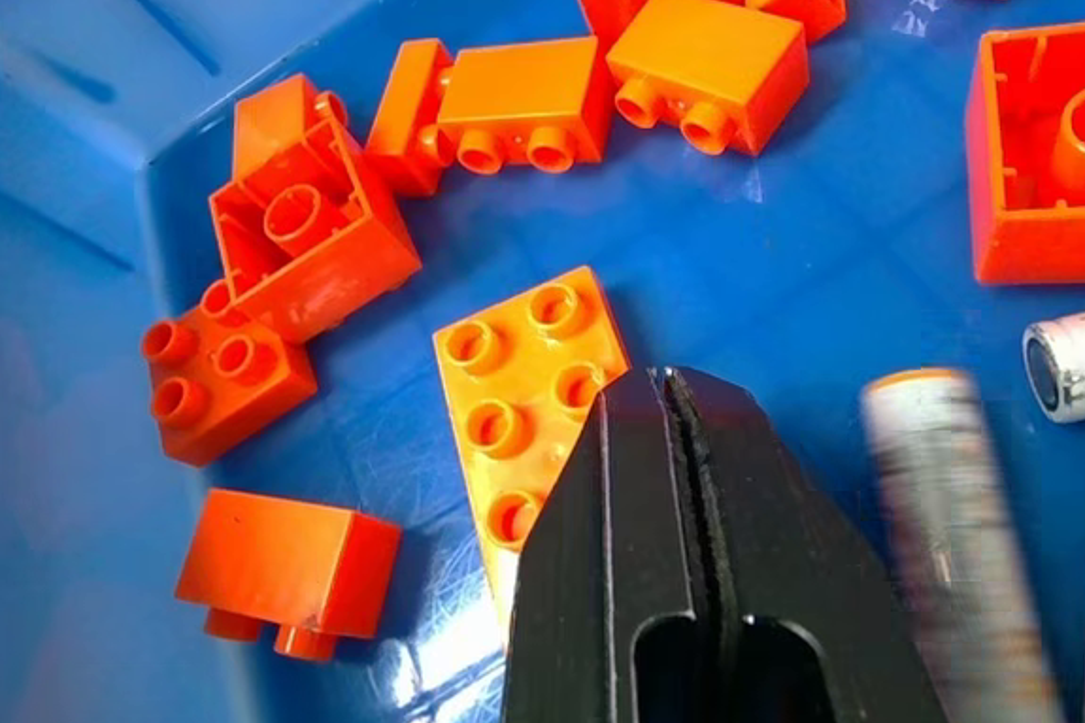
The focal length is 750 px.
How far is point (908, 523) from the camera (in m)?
0.10
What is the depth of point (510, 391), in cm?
12.3
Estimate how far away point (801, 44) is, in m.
0.13
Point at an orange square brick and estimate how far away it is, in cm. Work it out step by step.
Position in the image: (706, 67)
Edges: (611, 50), (797, 99)
Size in pixels = sqrt((797 - 611)**2 + (99 - 50)**2) = 192 px
Actual size ~ 3.5 cm
Distance from the camera = focal length * actual size / size in pixels = 750 * 3.5 / 192 = 13.7 cm
